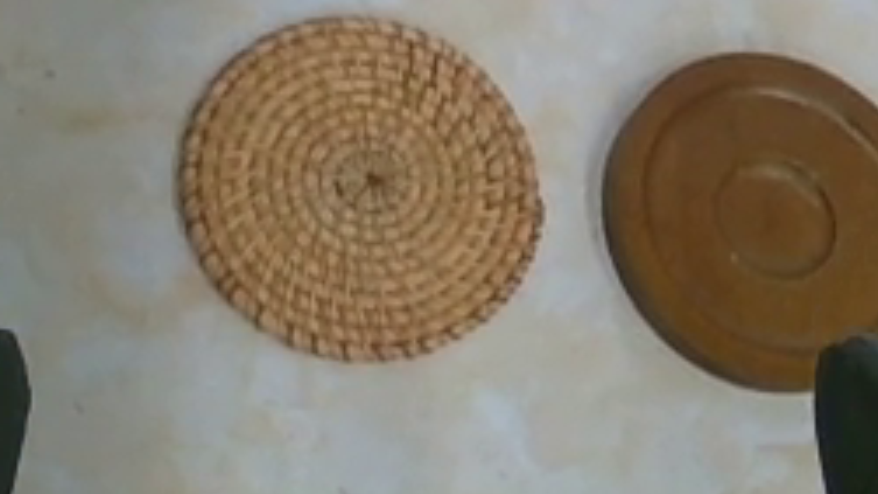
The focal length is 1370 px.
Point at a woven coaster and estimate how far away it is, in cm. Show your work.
Pixel: (362, 201)
Edges: (281, 33), (435, 344)
Span in the image = √((435 - 281)² + (344 - 33)²) = 347 px
Physical span ≈ 10.5 cm
Depth = focal length × physical span / span in the image = 1370 × 10.5 / 347 = 41.5 cm
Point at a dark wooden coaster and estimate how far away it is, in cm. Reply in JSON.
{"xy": [771, 218], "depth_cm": 42.6}
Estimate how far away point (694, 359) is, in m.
0.406
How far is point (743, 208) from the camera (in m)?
0.425
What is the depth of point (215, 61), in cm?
41.1
